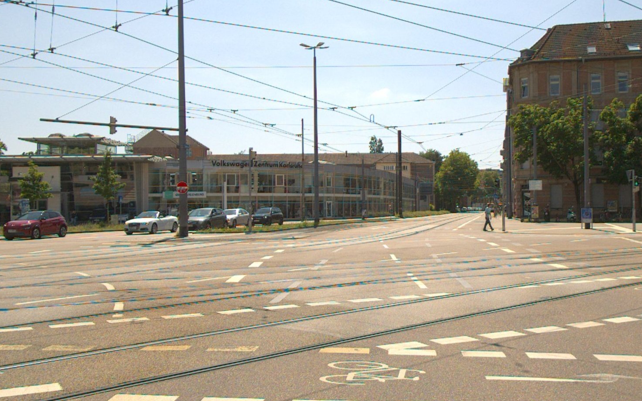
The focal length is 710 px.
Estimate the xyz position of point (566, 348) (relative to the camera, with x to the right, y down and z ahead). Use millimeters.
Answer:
(2538, 1460, 7201)

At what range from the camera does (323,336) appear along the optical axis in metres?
7.84

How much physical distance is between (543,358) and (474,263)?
11.1m

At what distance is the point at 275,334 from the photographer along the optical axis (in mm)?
7930

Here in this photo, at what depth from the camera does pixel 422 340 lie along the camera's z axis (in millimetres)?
7587

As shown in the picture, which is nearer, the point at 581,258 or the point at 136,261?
the point at 581,258

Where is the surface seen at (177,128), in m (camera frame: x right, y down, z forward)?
(-7.47, -3.59, 37.12)

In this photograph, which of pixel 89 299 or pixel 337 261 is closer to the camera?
pixel 89 299

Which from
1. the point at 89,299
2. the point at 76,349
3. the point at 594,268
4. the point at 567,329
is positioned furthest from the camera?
the point at 594,268

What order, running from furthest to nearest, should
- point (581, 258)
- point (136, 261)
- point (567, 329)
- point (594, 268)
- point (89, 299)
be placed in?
1. point (136, 261)
2. point (581, 258)
3. point (594, 268)
4. point (89, 299)
5. point (567, 329)

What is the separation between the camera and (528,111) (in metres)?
61.8

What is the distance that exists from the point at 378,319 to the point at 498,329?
150 cm

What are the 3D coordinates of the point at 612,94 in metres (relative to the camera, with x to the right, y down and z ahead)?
(29.28, -10.12, 69.51)

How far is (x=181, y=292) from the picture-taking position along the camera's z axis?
12443 mm

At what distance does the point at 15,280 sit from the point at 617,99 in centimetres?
6631

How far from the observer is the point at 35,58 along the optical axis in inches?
784

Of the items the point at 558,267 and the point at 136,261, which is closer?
the point at 558,267

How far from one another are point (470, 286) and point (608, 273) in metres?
4.05

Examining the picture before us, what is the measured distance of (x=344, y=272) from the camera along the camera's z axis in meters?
15.7

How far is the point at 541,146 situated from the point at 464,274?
5264 cm

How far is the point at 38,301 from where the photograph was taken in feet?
37.3

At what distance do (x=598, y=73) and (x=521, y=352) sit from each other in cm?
6966

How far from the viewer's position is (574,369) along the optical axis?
6.17 m
